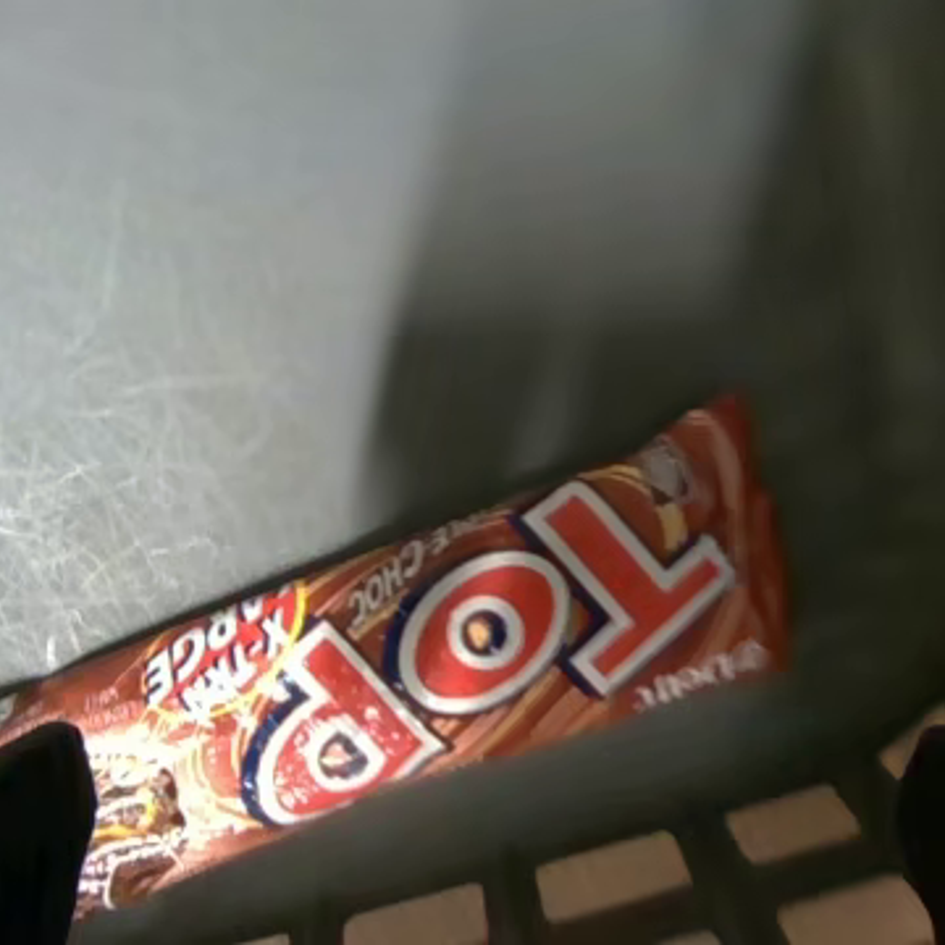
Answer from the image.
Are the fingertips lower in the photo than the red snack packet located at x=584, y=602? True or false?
True
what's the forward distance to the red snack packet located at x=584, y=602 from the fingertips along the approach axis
58 mm
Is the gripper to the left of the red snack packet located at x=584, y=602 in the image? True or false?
True
